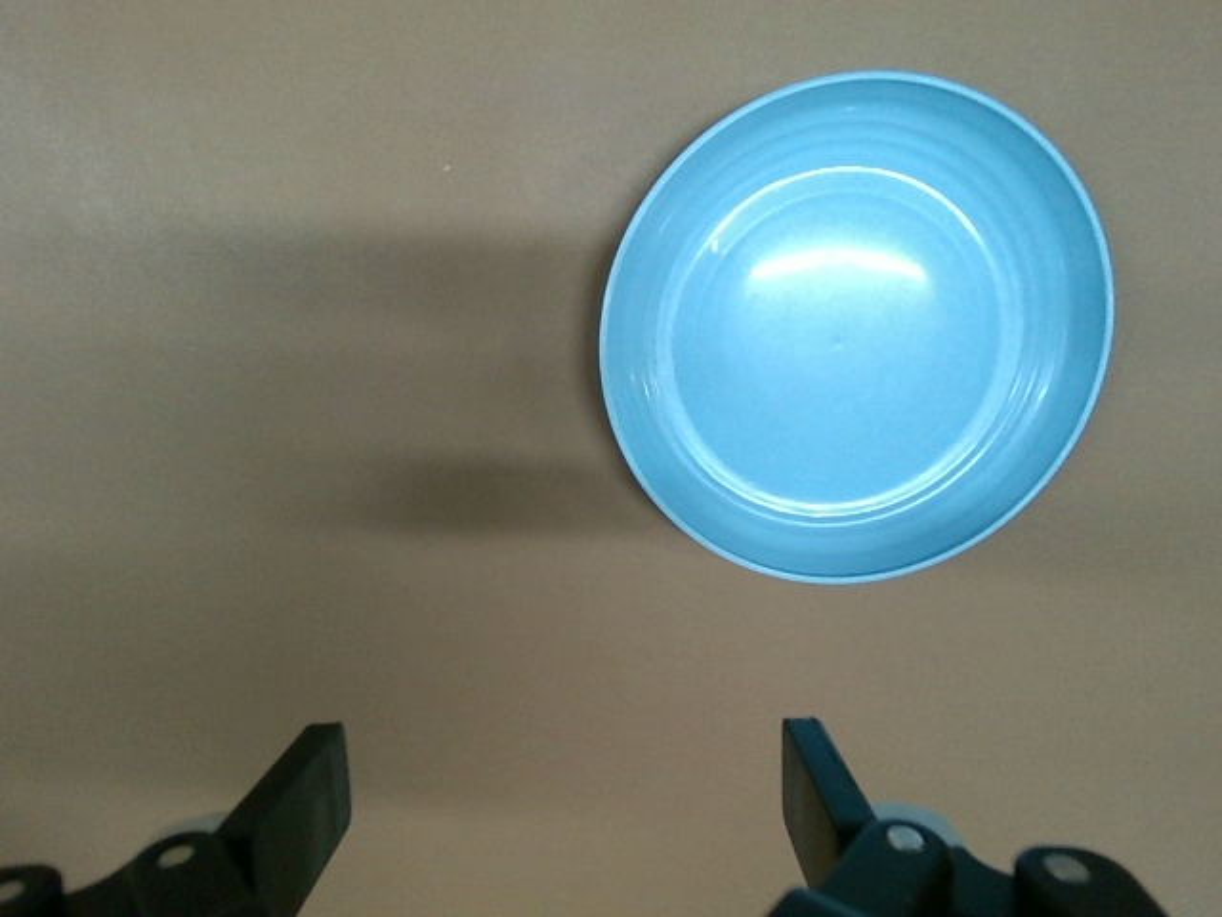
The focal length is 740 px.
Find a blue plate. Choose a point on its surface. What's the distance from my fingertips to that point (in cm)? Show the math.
Where the fingertips would meet: at (566, 730), depth ≈ 16.4 cm
Blue plate: at (650, 438), depth ≈ 30.4 cm
Ahead = object depth − fingertip depth = 30.4 − 16.4 = 14.0 cm
Right of the fingertips ≈ 2.5 cm
Down from the fingertips ≈ -6.9 cm
Distance = √(ahead² + right² + down²) = √(14.0² + 2.5² + (-6.9)²) = 15.8 cm
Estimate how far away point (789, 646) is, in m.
0.34
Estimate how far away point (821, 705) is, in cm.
35.2
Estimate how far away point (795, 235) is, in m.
0.29
